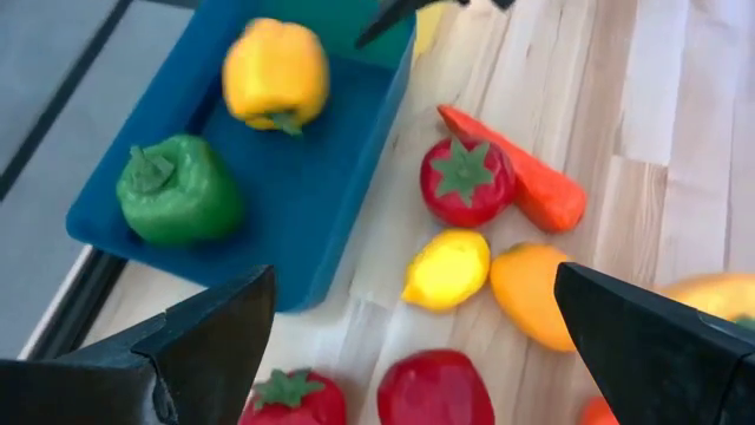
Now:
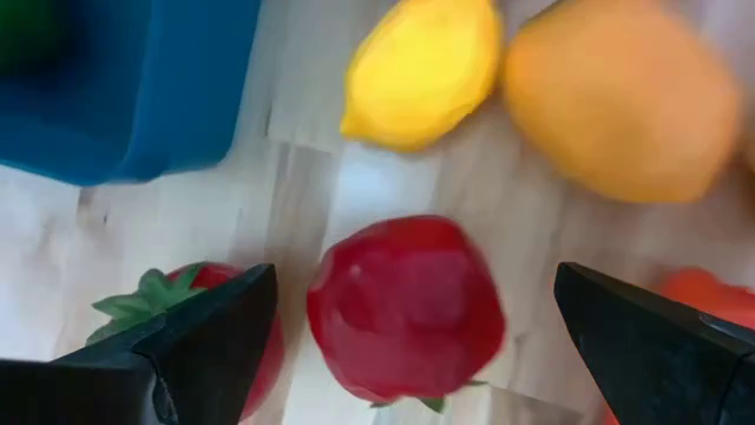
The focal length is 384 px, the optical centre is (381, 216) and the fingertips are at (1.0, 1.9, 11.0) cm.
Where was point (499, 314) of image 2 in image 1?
[492, 409]
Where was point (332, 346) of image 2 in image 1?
[396, 421]
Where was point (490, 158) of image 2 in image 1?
[483, 319]
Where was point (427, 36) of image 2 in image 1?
[453, 256]
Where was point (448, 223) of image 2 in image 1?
[462, 352]
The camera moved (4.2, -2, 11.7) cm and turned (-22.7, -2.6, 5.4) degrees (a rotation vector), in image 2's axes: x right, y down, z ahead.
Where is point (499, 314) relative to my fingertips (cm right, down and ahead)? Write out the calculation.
Same point in image 1: (492, 409)
Lens distortion: small
With the camera's turn undone = (492, 409) rotated by (22.7, 2.6, -5.4) degrees = (508, 234)
Disparity in y = 234 - 314 = -80 px
Pixels from centre = 234 - 216 = 18 px
Depth = (focal length × move down - pixels from centre × move ahead) / disparity = (384 × (-2) - 18 × 11.7) / (-80) = (-768 - 210.6) / (-80) = -978.6 / (-80) = 12.2 cm
Right of the camera = (x - centre x) × depth / focal length = (499 - 381) × 12.2 / 384 = 3.7 cm
Down from the camera = (y - centre y) × depth / focal length = (314 - 216) × 12.2 / 384 = 3.1 cm
Offset = (right, down, depth) - fingertips = (3.7, 3.1, 12.2) - (1.0, 1.9, 11.0) = (2.7, 1.2, 1.2) cm
Would closing now pinch that exact spot? maybe
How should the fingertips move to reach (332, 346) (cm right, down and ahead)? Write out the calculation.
Same point in image 1: (396, 421)
Lens distortion: small
With the camera's turn undone = (396, 421) rotated by (22.7, 2.6, -5.4) degrees = (421, 250)
Disparity in y = 250 - 346 = -96 px
Pixels from centre = 250 - 216 = 34 px
Depth = (focal length × move down - pixels from centre × move ahead) / disparity = (384 × (-2) - 34 × 11.7) / (-96) = (-768 - 397.8) / (-96) = -1165.8 / (-96) = 12.1 cm
Right of the camera = (x - centre x) × depth / focal length = (332 - 381) × 12.1 / 384 = -1.5 cm
Down from the camera = (y - centre y) × depth / focal length = (346 - 216) × 12.1 / 384 = 4.1 cm
Offset = (right, down, depth) - fingertips = (-1.5, 4.1, 12.1) - (1.0, 1.9, 11.0) = (-2.5, 2.2, 1.1) cm
Would closing now pinch that exact spot? no
